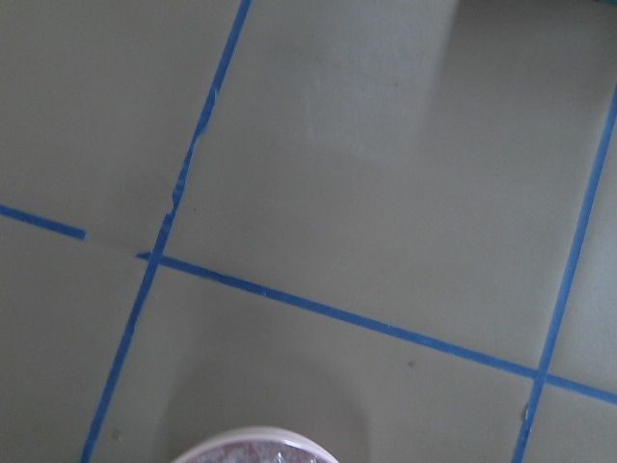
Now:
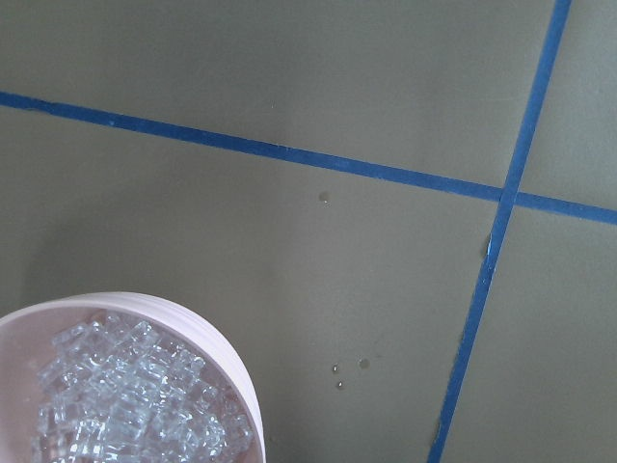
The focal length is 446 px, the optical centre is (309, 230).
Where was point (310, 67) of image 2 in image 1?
[410, 272]
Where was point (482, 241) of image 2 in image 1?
[522, 408]
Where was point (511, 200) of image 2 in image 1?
[542, 379]
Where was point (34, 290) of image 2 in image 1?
[175, 417]
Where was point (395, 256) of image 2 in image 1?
[460, 413]
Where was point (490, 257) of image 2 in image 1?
[527, 420]
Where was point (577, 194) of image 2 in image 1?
[587, 379]
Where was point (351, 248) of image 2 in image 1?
[428, 404]
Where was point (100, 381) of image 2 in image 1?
out of view
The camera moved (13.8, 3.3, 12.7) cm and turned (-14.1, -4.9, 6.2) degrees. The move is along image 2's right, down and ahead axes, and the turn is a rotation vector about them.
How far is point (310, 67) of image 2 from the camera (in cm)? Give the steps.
Same point in image 1: (410, 272)
Lens distortion: small
Corrected for the turn = (410, 272) rotated by (14.1, 4.9, -6.2) degrees = (450, 148)
Shift in x = 450 − 310 = 140 px
Pixels from centre = 450 − 309 = 141 px
Depth = (focal length × move right − pixels from centre × move ahead) / shift = (446 × 13.8 − 141 × 12.7) / 140 = (6154.8 − 1790.7) / 140 = 4364.1 / 140 = 31.2 cm
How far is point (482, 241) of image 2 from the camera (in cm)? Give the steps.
Same point in image 1: (522, 408)
Lens distortion: small
Corrected for the turn = (522, 408) rotated by (14.1, 4.9, -6.2) degrees = (569, 270)
Shift in x = 569 − 482 = 87 px
Pixels from centre = 569 − 309 = 260 px
Depth = (focal length × move right − pixels from centre × move ahead) / shift = (446 × 13.8 − 260 × 12.7) / 87 = (6154.8 − 3302) / 87 = 2852.8 / 87 = 32.8 cm
